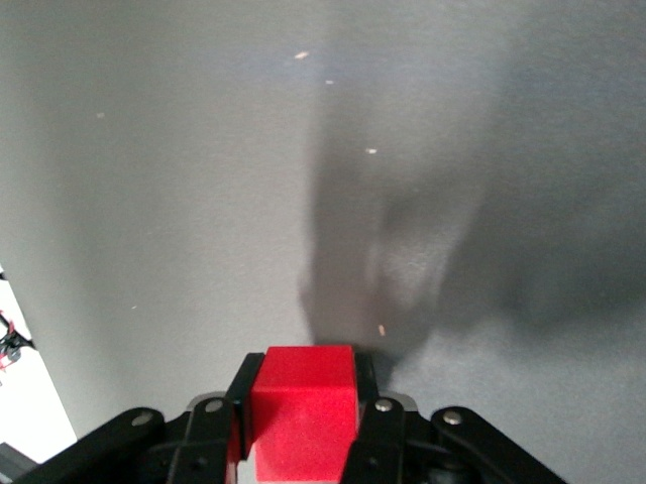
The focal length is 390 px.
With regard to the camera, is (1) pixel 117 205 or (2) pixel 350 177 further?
(1) pixel 117 205

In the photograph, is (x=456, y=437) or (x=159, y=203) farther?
(x=159, y=203)

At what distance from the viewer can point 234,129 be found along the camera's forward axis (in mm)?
145

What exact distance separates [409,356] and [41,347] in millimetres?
319

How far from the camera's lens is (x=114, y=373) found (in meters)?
0.28

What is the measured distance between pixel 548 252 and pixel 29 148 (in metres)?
0.25

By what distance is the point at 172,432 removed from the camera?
114 mm

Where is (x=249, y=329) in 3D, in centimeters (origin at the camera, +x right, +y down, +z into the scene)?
(-3.7, 4.2, 18.9)

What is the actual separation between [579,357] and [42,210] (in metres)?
0.28

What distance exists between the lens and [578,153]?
9.9 centimetres

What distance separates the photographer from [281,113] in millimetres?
133

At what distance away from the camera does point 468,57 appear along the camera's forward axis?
102 mm

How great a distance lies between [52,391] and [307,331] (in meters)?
0.32

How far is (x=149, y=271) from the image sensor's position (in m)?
0.21

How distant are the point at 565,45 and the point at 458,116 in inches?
1.12

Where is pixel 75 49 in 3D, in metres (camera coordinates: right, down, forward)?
(-0.107, -0.083, 0.165)

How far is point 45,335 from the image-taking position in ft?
1.00

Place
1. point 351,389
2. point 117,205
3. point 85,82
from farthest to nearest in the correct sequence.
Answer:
point 117,205, point 85,82, point 351,389

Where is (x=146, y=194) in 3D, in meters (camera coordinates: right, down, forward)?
(-0.084, -0.023, 0.183)

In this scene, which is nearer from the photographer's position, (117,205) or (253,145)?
(253,145)

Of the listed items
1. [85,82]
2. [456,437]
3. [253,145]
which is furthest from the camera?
[85,82]

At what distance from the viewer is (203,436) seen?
0.10 m

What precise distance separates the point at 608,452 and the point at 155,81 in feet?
0.69
